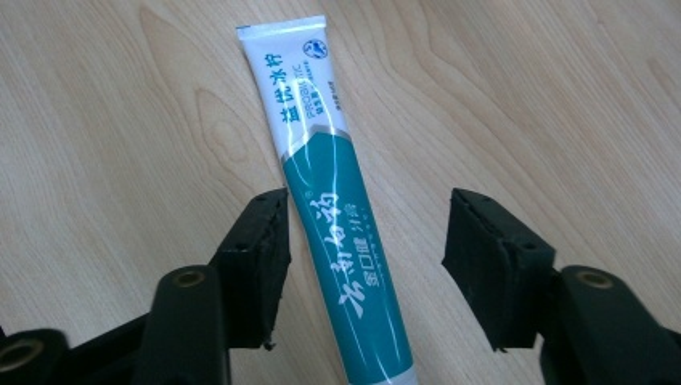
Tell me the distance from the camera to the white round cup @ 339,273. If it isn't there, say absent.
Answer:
absent
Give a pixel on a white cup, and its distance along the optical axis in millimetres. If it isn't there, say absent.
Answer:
absent
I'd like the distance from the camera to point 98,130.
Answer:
Point 98,130 sits about 174mm away.
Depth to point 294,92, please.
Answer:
Its depth is about 166mm.
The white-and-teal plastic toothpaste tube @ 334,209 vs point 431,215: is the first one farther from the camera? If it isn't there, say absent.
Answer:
nope
